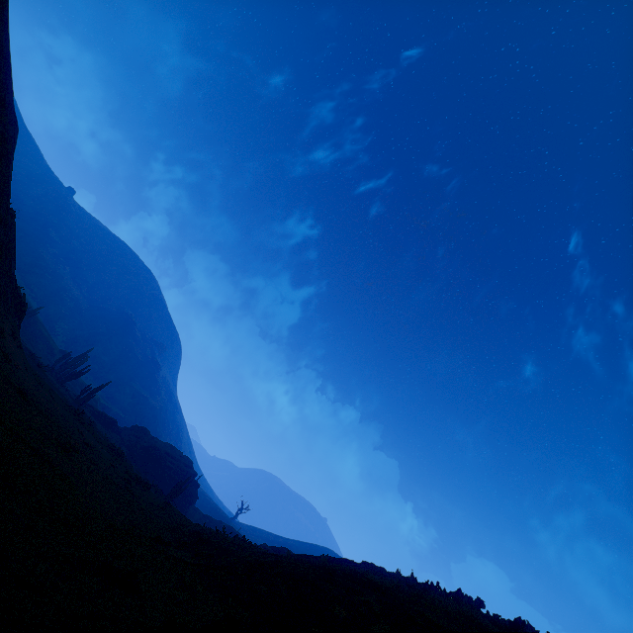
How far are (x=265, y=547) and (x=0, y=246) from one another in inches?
1087

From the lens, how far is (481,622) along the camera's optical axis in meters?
7.57

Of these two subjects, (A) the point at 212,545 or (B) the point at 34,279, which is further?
(B) the point at 34,279

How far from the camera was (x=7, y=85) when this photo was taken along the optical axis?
44.9 ft

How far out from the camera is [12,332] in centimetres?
1714

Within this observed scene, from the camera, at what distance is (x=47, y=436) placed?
9.54 metres

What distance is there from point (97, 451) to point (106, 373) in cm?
6921

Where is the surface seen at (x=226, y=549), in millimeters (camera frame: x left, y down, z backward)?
(3226, 8394, -11406)

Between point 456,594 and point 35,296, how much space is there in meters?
87.3

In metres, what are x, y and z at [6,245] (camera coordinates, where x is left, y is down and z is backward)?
(16.61, -3.79, -16.95)

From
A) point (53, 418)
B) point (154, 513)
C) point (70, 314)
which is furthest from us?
point (70, 314)

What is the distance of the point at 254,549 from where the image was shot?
42.0ft

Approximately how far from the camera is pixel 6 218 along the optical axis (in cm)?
1638

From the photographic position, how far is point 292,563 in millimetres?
8664

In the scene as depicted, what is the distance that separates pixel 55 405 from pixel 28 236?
281 feet

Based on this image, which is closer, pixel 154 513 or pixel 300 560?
pixel 300 560

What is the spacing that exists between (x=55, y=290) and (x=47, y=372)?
52.2 m

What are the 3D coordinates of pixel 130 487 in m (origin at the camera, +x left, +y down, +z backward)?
(8.92, 8.17, -15.15)

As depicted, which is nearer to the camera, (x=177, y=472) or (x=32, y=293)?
(x=177, y=472)

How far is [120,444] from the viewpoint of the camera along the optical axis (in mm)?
41531

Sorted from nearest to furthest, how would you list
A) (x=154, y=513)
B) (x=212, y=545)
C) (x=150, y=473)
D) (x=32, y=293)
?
(x=212, y=545), (x=154, y=513), (x=150, y=473), (x=32, y=293)

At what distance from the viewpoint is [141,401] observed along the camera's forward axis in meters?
77.3

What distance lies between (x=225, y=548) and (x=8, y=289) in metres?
18.4
